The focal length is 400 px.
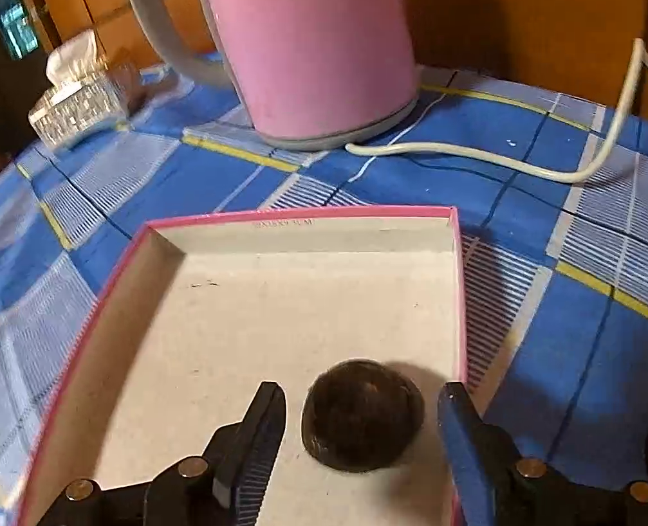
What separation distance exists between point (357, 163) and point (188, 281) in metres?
0.14

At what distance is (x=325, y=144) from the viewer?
0.28m

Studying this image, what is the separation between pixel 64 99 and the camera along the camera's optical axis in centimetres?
46.6

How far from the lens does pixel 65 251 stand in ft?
1.04

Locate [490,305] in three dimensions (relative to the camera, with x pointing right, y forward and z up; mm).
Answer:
(78, 174, -20)

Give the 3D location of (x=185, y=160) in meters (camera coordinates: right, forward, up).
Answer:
(-0.130, 0.343, 0.095)

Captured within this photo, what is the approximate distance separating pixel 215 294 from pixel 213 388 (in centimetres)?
5.8

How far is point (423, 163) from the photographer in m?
0.25

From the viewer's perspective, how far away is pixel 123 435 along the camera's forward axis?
17.0 centimetres

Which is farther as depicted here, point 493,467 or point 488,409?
point 488,409

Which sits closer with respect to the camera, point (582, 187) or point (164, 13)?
point (582, 187)

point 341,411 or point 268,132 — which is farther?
point 268,132

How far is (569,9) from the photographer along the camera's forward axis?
9.54 inches

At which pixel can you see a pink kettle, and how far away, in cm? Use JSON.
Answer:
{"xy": [299, 4], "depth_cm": 21.4}

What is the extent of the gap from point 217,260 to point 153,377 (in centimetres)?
8.0

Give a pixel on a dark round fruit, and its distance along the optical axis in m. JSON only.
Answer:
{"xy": [363, 426], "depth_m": 0.126}

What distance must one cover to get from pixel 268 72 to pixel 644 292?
27.2 centimetres

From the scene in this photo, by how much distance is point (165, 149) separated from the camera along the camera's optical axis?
376 millimetres

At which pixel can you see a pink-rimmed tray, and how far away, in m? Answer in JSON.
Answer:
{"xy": [305, 221], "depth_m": 0.204}

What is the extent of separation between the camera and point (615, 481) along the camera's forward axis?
0.11 meters
